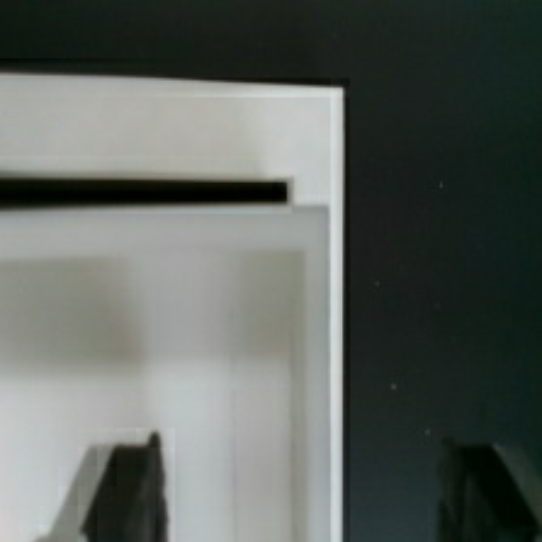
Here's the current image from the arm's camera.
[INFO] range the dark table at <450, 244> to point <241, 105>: 0.112m
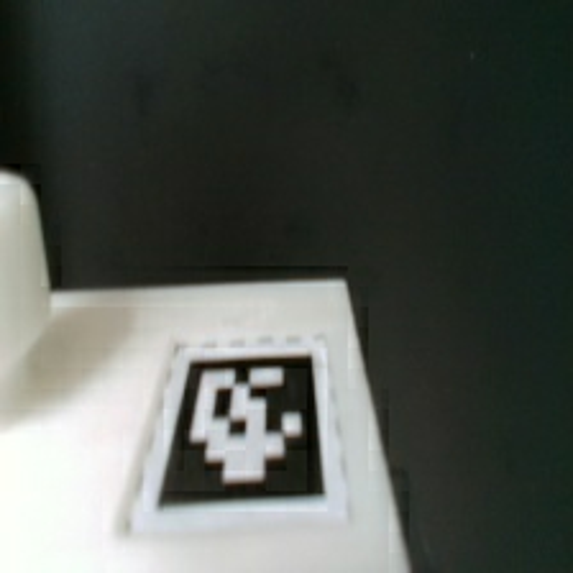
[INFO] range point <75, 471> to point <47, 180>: 0.084m
